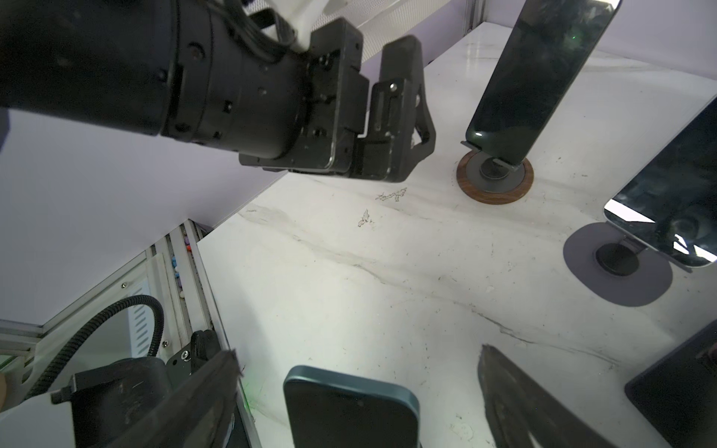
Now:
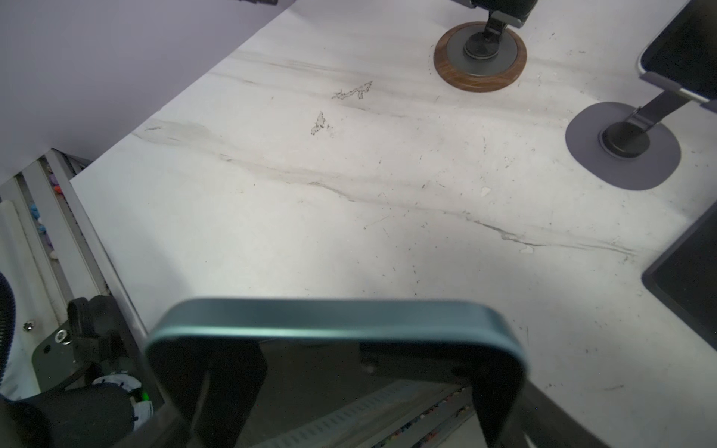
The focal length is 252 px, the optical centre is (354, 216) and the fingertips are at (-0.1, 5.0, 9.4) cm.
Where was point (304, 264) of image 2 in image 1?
[344, 329]
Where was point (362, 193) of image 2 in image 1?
[391, 278]
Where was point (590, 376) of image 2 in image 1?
out of view
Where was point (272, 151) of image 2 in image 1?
[329, 236]
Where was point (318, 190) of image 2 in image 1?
[359, 272]
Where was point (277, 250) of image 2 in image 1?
[326, 314]
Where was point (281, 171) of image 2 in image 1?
[334, 253]
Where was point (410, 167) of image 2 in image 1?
[430, 261]
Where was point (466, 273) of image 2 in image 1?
[468, 357]
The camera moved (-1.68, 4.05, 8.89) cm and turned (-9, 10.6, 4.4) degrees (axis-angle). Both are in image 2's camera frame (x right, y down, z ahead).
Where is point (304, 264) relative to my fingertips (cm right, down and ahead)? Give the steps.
In image 1: (344, 329)
Lens distortion: small, but non-square pixels can throw off triangulation
Estimated depth ≈ 22.1 cm
Right of the camera ≈ -4.4 cm
Down from the camera ≈ 4.0 cm
Offset = (right, down, depth) − fingertips = (-4.4, 4.0, 22.1) − (-0.1, 5.0, 9.4) = (-4.3, -1.0, 12.7) cm
Is that point where the fingertips would close? no
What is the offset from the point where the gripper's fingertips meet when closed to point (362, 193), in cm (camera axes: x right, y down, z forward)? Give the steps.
In image 1: (391, 278)
Lens distortion: small, but non-square pixels can throw off triangulation
Estimated depth ≈ 23.9 cm
Right of the camera ≈ 0.8 cm
Down from the camera ≈ -2.0 cm
Offset = (right, down, depth) − fingertips = (0.8, -2.0, 23.9) − (-0.1, 5.0, 9.4) = (0.9, -7.0, 14.5) cm
Is that point where the fingertips would close? no
